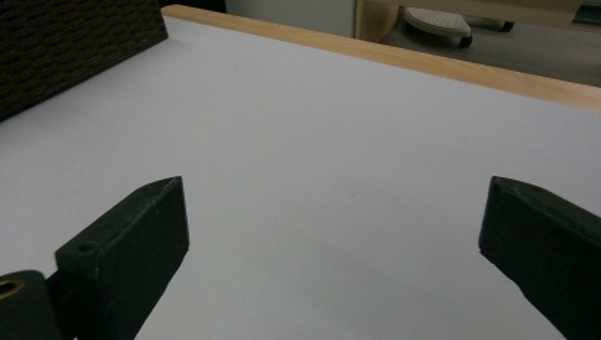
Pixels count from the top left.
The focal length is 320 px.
Of the basket @ 66,43 and the surface at 157,211, the lower depth value goes to the surface at 157,211.
Relative to the camera, the surface at 220,139 sits at a depth of 32.7 cm.
The Euclidean distance from the surface at 220,139 to the basket @ 66,43 measures 25.7 cm.
The camera sees the surface at 578,317 at a depth of 6.7 cm.
The distance of the surface at 286,117 from the surface at 288,147 is about 4.8 cm.
